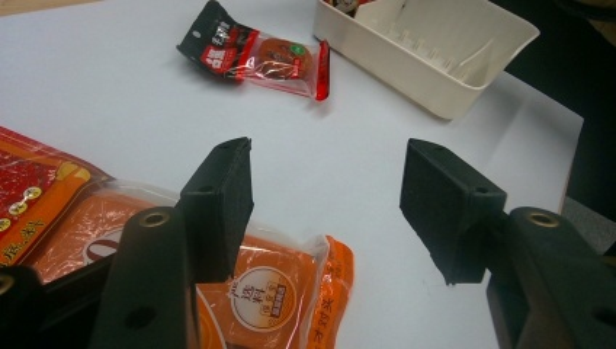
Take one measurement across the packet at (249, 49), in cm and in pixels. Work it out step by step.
Real size ≈ 15.1 cm
Opposite edges: (190, 28), (328, 79)
Size in pixels = √((328 − 190)² + (79 − 28)²) = 147 px
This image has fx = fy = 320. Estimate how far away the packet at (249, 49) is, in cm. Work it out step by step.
Distance = focal length × real size / size in pixels = 320 × 15.1 / 147 = 32.9 cm
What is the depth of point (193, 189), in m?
0.08
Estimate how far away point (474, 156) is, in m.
0.34
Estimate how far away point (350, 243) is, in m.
0.23
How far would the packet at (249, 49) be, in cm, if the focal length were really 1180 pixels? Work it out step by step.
Distance = focal length × real size / size in pixels = 1180 × 15.1 / 147 = 121.2 cm
